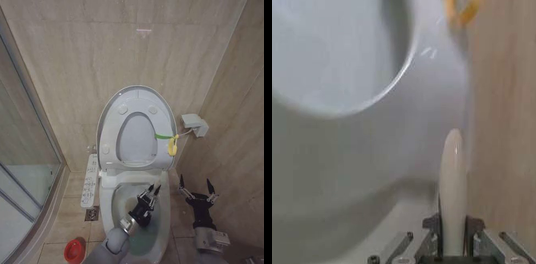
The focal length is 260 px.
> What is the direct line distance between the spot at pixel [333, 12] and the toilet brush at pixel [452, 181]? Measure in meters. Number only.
0.229
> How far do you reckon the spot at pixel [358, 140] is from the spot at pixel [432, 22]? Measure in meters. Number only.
0.142
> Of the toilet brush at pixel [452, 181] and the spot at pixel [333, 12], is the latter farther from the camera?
Yes
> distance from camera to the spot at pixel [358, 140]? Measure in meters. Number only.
0.251
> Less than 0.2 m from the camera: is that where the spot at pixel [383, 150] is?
No
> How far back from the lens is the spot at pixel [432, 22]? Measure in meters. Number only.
0.312
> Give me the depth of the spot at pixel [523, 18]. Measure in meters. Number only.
0.641
